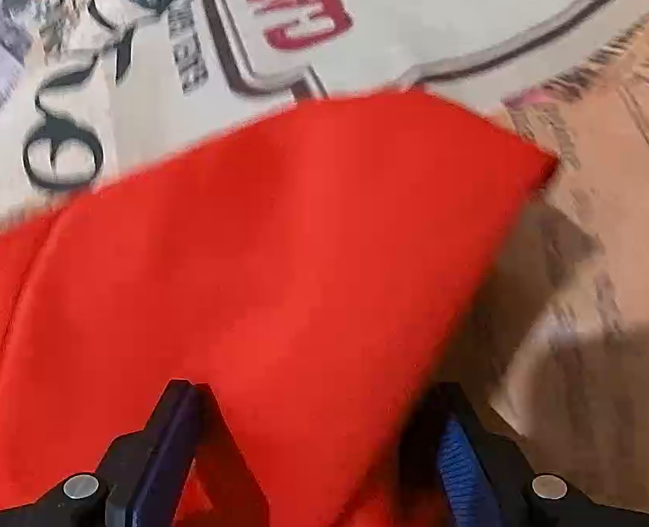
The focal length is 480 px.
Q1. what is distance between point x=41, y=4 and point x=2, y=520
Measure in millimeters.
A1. 525 mm.

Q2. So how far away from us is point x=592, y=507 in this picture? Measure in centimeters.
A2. 6.6 cm.

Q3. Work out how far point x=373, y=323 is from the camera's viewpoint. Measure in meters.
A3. 0.096 m.

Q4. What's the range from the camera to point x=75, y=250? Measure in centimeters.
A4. 13.0 cm.

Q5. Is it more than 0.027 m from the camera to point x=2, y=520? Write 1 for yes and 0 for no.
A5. 1

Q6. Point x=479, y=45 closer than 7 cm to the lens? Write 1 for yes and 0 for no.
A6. 0

